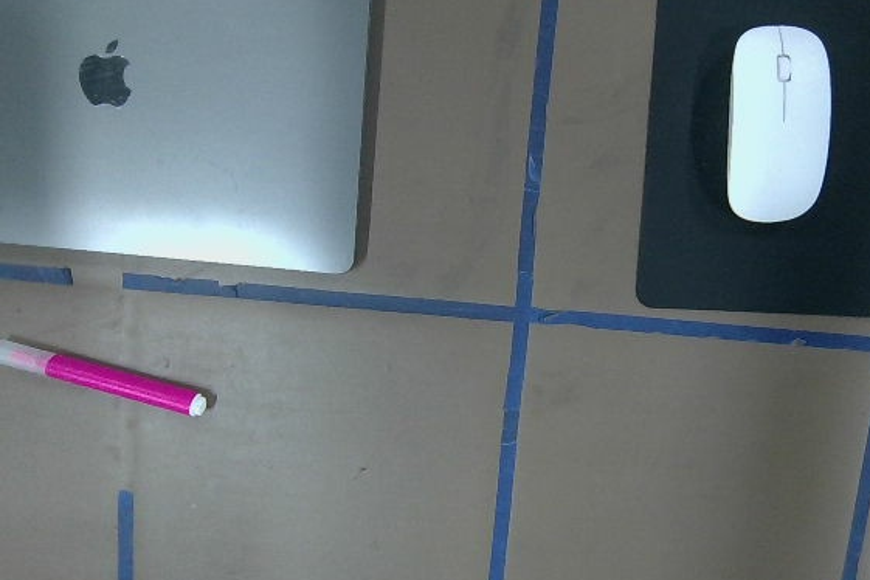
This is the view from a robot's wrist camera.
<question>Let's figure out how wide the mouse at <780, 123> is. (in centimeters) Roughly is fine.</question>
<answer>I'd put it at 6 centimeters.</answer>
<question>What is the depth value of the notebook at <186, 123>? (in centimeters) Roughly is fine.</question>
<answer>43 centimeters from the camera.</answer>
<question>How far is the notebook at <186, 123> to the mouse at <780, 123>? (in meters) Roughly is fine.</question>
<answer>~0.35 meters</answer>
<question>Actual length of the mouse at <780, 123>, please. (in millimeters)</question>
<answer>Roughly 114 millimeters.</answer>
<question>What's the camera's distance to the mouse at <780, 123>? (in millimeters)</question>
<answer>Roughly 418 millimeters.</answer>
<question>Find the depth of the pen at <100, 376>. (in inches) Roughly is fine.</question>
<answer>18 inches, roughly.</answer>
